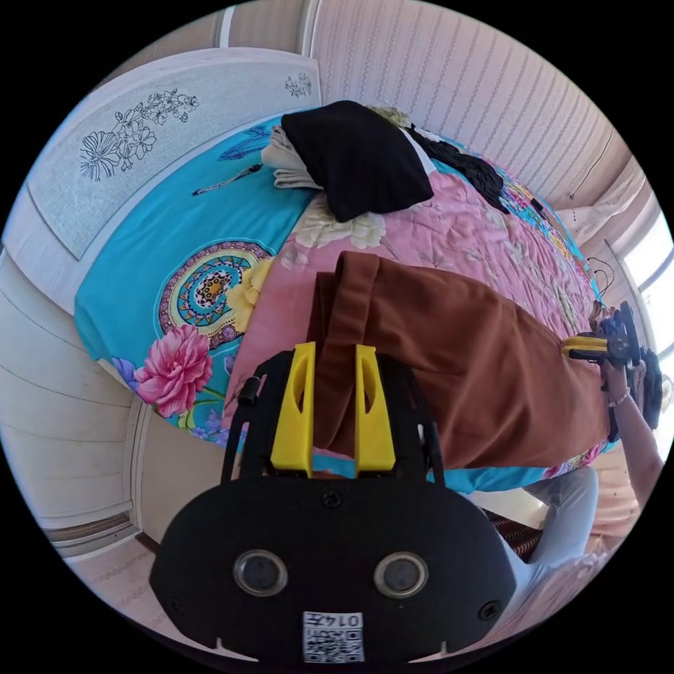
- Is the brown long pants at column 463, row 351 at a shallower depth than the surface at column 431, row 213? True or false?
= True.
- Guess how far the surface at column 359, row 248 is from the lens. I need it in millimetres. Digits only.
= 266
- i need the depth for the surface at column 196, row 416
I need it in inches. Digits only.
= 7.7
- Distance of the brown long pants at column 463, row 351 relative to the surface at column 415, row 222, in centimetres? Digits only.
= 28.9
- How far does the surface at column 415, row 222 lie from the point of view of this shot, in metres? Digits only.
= 0.323
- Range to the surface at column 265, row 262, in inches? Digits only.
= 9.9
